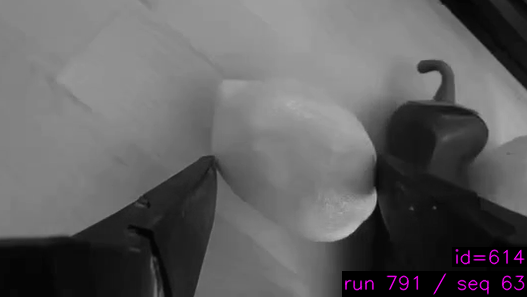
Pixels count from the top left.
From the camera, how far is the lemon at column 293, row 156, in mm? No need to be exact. 97 millimetres.
